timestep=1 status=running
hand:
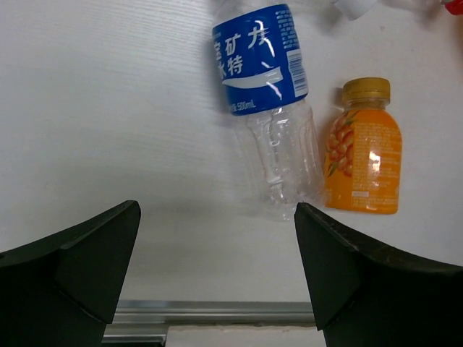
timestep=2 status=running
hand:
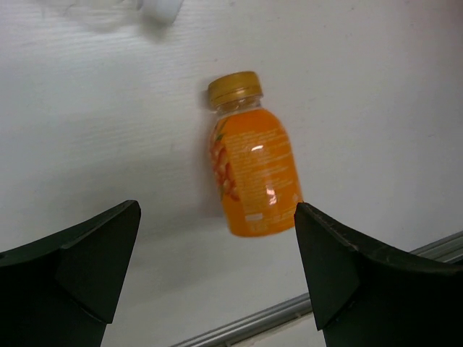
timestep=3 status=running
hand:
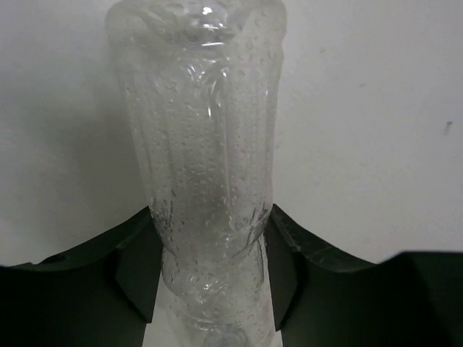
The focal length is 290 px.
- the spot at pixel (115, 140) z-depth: 14.6cm
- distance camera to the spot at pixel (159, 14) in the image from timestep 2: 17.2cm
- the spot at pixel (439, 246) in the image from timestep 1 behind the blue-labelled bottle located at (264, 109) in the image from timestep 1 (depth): 14.6cm
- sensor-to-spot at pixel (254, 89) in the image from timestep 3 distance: 13.9cm
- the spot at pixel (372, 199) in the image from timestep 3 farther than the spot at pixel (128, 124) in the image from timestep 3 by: 6.6cm
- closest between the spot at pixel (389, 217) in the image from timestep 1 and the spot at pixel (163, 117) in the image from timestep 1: the spot at pixel (163, 117) in the image from timestep 1
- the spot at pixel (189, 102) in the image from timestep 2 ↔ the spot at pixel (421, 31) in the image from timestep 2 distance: 24.8cm
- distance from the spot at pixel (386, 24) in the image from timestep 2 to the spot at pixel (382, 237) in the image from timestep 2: 23.9cm
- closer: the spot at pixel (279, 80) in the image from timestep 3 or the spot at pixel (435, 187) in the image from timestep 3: the spot at pixel (279, 80) in the image from timestep 3
